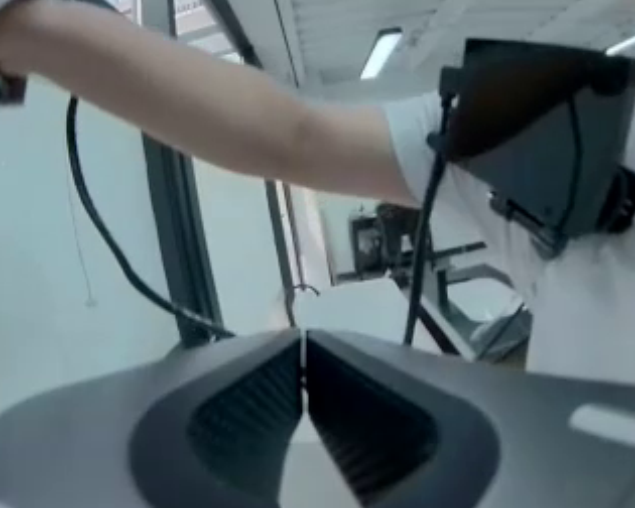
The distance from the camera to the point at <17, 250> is 11.7 inches.
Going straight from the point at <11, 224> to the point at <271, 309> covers 59.1 inches.
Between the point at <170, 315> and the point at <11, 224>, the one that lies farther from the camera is the point at <170, 315>.
